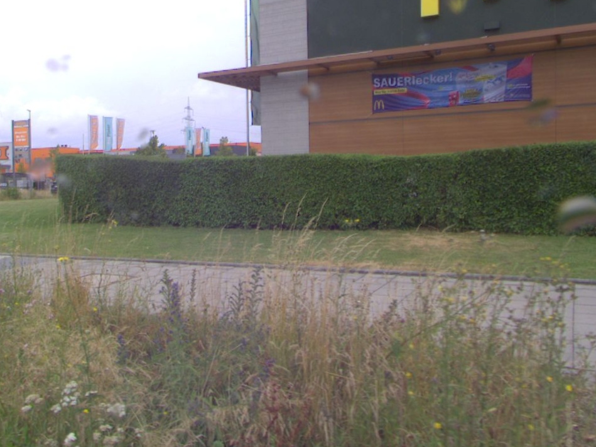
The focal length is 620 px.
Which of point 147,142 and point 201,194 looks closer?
point 201,194

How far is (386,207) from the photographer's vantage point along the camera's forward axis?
11.3 meters

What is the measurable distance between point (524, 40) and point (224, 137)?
48.7 meters

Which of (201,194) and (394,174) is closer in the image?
(394,174)

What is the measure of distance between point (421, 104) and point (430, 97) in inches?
10.6

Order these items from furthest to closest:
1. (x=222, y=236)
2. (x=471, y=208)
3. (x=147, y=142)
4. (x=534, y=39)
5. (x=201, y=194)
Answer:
(x=147, y=142) > (x=534, y=39) > (x=201, y=194) > (x=222, y=236) > (x=471, y=208)

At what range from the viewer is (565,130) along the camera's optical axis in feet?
51.3

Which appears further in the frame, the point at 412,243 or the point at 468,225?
the point at 468,225

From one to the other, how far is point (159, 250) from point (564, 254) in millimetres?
5824

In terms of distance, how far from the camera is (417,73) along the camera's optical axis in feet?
55.3

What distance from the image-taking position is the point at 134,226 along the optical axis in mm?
13682

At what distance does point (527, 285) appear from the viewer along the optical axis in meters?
6.78

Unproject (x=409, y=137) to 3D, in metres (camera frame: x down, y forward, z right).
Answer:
(-2.22, 17.11, 2.93)

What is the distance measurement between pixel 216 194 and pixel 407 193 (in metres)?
3.90

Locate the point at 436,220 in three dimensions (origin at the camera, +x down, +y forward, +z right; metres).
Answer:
(-0.06, 11.08, 2.33)

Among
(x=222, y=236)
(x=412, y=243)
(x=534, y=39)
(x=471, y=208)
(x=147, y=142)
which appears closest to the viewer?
(x=412, y=243)

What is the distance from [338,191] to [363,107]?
6.58m

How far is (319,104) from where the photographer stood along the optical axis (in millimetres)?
18048

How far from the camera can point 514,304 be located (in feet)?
19.8

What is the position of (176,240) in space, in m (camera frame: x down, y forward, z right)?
(0.29, 11.14, -2.23)

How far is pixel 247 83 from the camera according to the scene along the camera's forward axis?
20.0m

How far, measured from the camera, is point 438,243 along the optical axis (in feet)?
32.0

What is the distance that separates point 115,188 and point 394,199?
6.64 m
